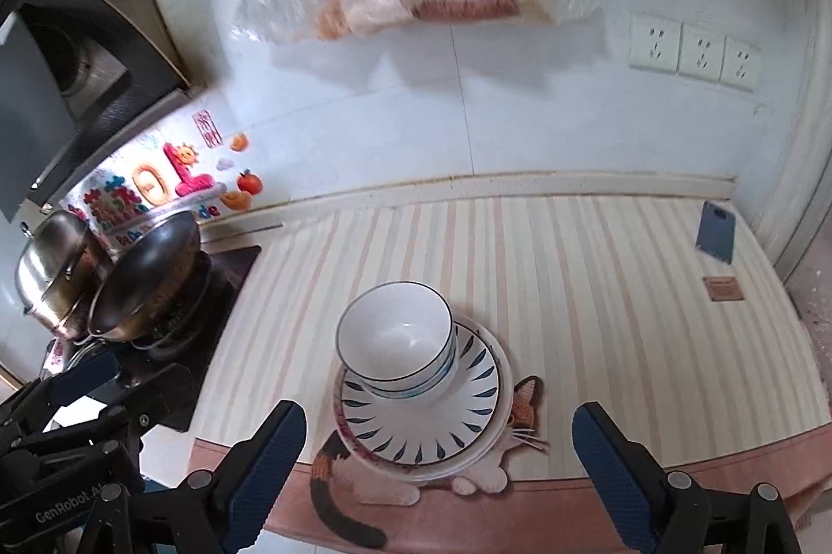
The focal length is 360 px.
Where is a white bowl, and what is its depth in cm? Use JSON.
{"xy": [393, 337], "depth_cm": 36.3}
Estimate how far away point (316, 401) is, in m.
0.441
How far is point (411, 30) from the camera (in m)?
0.402
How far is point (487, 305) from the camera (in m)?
0.492
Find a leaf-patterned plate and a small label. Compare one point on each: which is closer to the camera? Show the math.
Leaf-patterned plate: pixel (403, 431), depth ≈ 37.2 cm
Small label: pixel (723, 288), depth ≈ 43.3 cm
Comparison: 37.2 < 43.3
Closer to the camera: leaf-patterned plate
